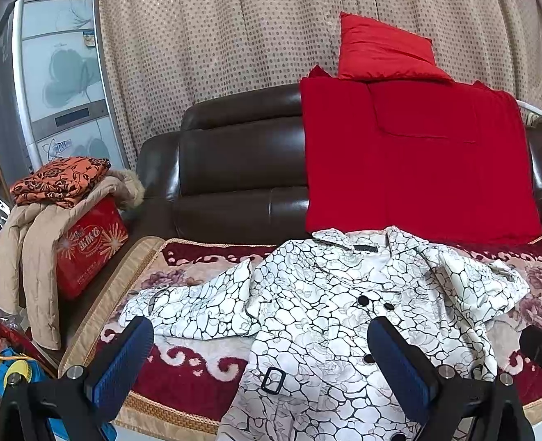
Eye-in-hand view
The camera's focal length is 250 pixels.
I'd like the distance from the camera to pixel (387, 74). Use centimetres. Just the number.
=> 62.5
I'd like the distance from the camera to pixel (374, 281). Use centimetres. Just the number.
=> 48.3
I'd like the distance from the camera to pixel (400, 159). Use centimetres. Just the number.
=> 60.4
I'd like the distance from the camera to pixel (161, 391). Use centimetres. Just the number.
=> 33.2
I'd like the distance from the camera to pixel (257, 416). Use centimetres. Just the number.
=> 25.2
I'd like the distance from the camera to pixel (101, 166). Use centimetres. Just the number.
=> 60.8
